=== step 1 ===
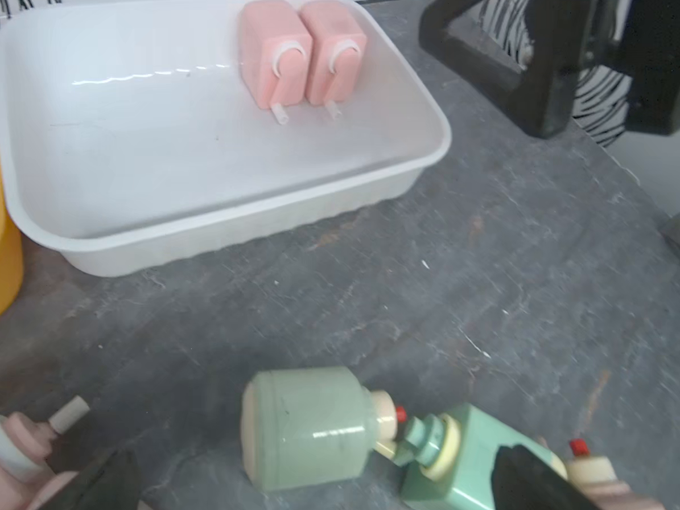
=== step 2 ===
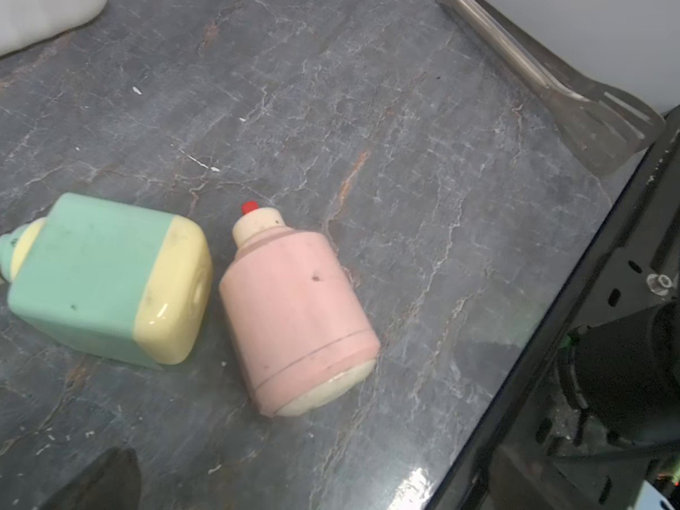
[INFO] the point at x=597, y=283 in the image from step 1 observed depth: 411 millimetres
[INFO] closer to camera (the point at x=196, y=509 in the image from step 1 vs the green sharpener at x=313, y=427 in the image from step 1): the green sharpener at x=313, y=427 in the image from step 1
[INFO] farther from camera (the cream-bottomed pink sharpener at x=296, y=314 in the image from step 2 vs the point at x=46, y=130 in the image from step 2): the point at x=46, y=130 in the image from step 2
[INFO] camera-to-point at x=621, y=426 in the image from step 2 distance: 219 millimetres
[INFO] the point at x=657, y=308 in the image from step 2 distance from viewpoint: 210 millimetres
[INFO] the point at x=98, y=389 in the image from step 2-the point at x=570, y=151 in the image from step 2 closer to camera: the point at x=98, y=389 in the image from step 2
